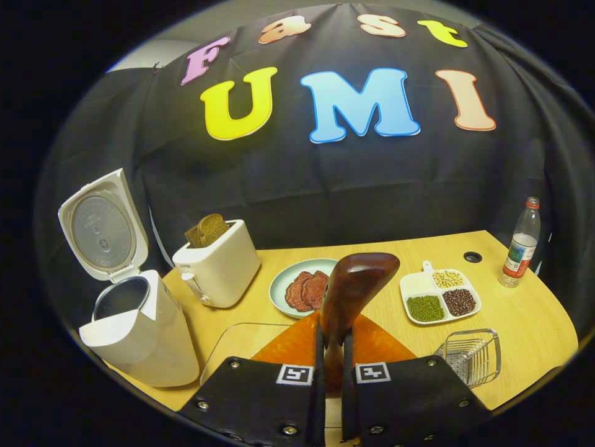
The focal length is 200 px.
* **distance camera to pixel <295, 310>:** 378 mm
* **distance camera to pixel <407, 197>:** 549 mm
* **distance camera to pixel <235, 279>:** 450 mm
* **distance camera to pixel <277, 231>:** 739 mm
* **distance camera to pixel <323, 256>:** 581 mm
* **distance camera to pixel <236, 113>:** 593 mm
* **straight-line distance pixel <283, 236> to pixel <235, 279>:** 321 mm
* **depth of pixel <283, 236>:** 741 mm
